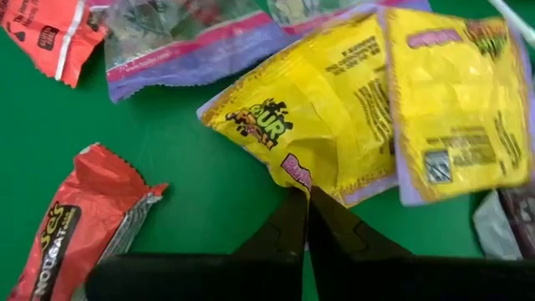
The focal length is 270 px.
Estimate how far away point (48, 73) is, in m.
0.11
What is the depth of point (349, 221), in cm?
7.4
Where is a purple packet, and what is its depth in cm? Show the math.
Position in the image: (182, 42)
Edge pixels: (105, 53), (272, 20)
Size in the image = √((272 − 105)² + (53 − 20)²) = 170 px
Actual size ≈ 7.0 cm
Depth = focal length × actual size / size in the image = 270 × 7.0 / 170 = 11.1 cm
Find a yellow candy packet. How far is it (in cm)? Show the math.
Position in the image: (461, 91)
Edge pixels: (454, 16), (470, 191)
Size in the image = √((470 − 454)² + (191 − 16)²) = 176 px
Actual size ≈ 7.8 cm
Depth = focal length × actual size / size in the image = 270 × 7.8 / 176 = 12.0 cm
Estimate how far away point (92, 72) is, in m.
0.11
